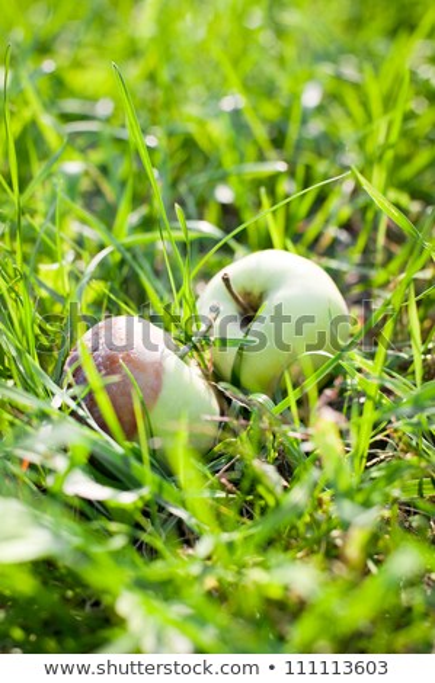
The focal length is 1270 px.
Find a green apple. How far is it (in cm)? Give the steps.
Pixel: (150, 378)
Endpoints: (85, 334), (216, 436)
Size in the image = √((216 − 85)² + (436 − 334)²) = 166 px
Physical size ≈ 7.0 cm
Distance = focal length × physical size / size in the image = 1270 × 7.0 / 166 = 53.6 cm
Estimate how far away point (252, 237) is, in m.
0.679
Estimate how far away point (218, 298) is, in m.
0.583
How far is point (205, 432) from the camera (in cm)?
53.7
